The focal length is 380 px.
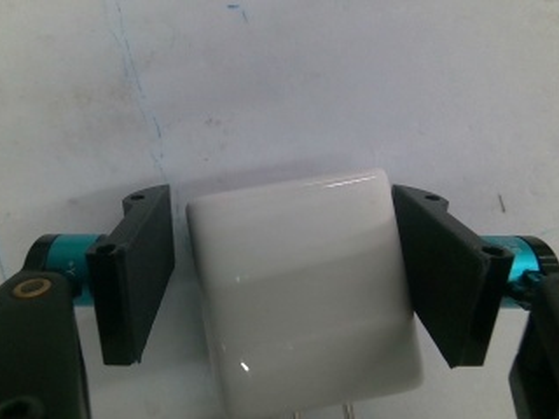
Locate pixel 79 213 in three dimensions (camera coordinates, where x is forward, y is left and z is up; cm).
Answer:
(10.3, 5.7, -0.1)

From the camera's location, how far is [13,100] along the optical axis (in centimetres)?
10.3

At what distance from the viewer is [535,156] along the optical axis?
115 millimetres

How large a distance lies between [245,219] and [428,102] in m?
0.068

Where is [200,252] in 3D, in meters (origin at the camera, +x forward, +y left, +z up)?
(0.080, 0.017, -0.009)

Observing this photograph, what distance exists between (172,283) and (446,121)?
0.091m

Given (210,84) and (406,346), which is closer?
(406,346)

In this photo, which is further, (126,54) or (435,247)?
(126,54)

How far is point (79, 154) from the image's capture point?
104mm

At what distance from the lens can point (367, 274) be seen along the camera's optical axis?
8.2 centimetres

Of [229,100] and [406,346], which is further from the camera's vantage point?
[229,100]

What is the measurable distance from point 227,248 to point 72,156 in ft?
0.193

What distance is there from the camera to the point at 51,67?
0.342ft

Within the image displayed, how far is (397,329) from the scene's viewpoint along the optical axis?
0.076 metres

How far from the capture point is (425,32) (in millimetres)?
114

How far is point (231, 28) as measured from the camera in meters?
0.109
